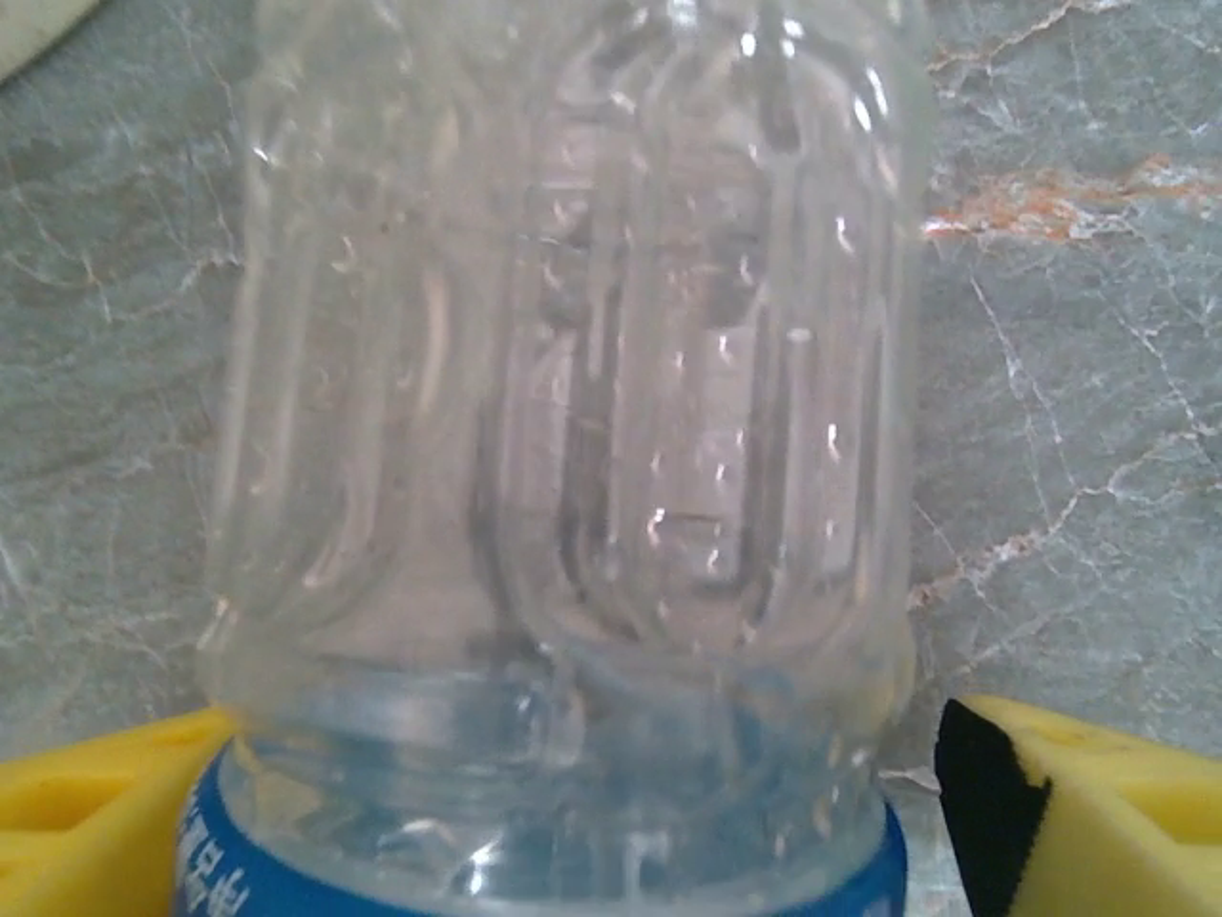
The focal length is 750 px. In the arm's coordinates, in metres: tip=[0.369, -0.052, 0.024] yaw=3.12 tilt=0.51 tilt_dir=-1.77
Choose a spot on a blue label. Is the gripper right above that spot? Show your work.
Blue label: pixel (226, 877)
Where the gripper would land: (611, 738)
Error right in the image ≈ -0.036 m
Error up in the image ≈ -0.003 m
Image right, in the arm's axes = (cos(yaw), sin(yaw)) = (cos(3.12), sin(3.12)) = (-1.000, 0.022)
Image up, in the arm's axes = (-sin(yaw), cos(yaw)) = (-0.022, -1.000)
Move = error right * image right + error up * image up = -0.036 * (-1.000, 0.022) + (-0.003) * (-0.022, -1.000) = (0.036, 0.002) m
New position = tip + move = (0.369, -0.052) + (0.036, 0.002) = (0.405, -0.050) m
Length of the move = sqrt(0.036^2 + 0.002^2) = 0.036 m
Lined up (within 0.02 m)? 0.036 >= 0.02, so no
